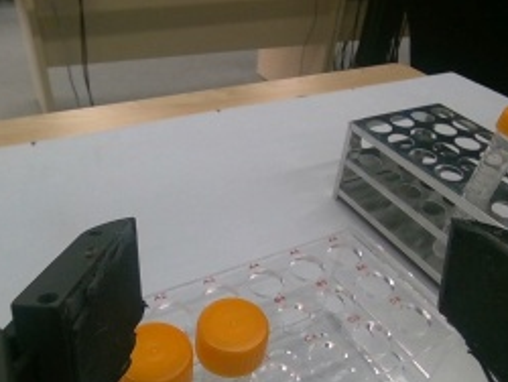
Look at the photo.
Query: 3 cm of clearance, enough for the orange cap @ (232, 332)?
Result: yep
